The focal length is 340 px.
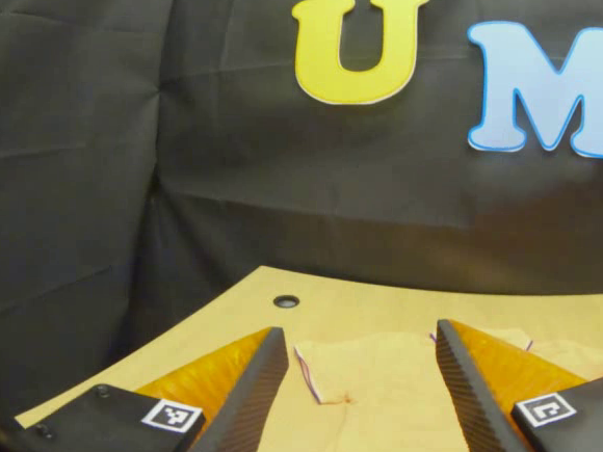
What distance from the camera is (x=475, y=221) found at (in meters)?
0.67

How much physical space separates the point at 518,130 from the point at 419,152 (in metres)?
0.23

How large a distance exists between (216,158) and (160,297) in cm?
65.6

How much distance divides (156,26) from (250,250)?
0.97m

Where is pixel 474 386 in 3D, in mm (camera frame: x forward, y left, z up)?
(89, -54, -64)

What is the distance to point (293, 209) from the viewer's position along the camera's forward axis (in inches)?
33.76

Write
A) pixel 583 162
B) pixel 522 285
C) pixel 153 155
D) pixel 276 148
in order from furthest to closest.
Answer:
pixel 153 155, pixel 276 148, pixel 522 285, pixel 583 162

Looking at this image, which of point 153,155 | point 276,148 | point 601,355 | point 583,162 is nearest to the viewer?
point 601,355

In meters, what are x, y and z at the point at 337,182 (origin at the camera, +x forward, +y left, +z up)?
(0.788, -0.085, 0.119)

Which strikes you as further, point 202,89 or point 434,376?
point 202,89

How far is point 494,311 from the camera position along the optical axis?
616mm

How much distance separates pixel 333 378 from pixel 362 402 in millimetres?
69

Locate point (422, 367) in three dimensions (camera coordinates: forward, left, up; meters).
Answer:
(0.488, -0.188, -0.278)

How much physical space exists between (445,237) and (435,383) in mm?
389

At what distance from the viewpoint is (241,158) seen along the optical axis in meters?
0.90

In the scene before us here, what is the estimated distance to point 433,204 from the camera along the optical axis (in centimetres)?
69.9

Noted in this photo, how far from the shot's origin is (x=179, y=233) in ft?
3.51

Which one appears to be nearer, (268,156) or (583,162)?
(583,162)

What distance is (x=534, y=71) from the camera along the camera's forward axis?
1.677 ft

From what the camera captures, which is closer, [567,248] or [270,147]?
[567,248]

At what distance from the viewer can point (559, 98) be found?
1.652ft

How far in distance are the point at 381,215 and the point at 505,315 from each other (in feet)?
1.27

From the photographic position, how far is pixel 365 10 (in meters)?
0.67
